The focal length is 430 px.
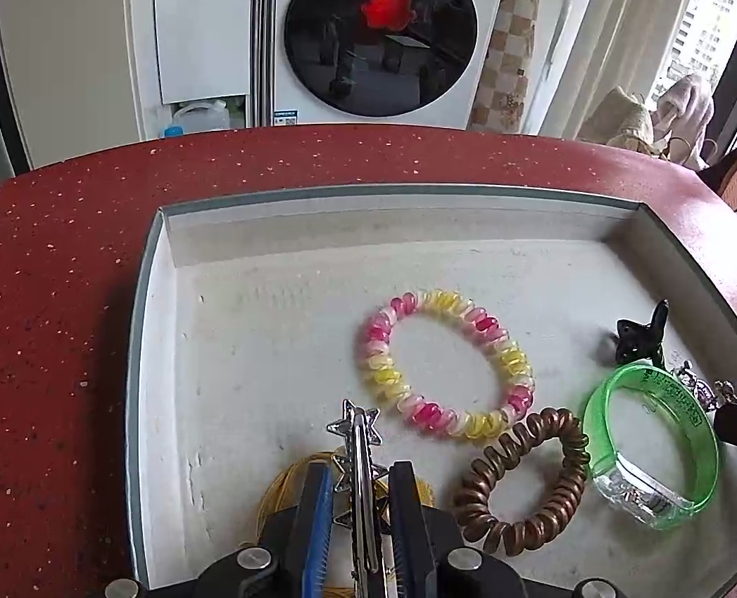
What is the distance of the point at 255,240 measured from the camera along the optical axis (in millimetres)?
196

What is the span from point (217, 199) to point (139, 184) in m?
0.115

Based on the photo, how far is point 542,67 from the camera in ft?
3.980

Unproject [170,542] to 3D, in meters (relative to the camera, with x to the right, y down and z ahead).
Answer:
(-0.058, 0.069, 0.102)

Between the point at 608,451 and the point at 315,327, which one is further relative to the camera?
the point at 315,327

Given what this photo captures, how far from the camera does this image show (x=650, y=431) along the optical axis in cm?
16.0

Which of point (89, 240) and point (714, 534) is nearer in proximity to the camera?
point (714, 534)

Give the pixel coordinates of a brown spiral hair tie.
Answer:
(505, 535)

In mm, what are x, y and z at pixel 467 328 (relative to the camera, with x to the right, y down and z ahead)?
(42, 12, 182)

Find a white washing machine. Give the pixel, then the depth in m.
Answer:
(386, 24), 0.939 m

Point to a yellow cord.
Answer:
(280,489)

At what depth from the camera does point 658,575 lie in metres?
0.115

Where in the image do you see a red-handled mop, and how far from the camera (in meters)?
(262,10), 0.697 meters

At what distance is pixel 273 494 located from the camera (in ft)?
0.414

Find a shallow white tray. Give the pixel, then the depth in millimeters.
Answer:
(357, 193), 197 millimeters

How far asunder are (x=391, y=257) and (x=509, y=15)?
1.211m

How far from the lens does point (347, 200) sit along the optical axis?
0.648ft

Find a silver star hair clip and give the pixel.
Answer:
(357,440)

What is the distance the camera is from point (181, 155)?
27.7cm

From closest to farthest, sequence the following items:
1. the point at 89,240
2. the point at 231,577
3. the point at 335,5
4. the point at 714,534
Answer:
the point at 231,577 < the point at 714,534 < the point at 89,240 < the point at 335,5

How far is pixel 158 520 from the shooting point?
0.325 ft

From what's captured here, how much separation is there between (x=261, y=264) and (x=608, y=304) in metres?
0.184

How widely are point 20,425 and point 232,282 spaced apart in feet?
0.380
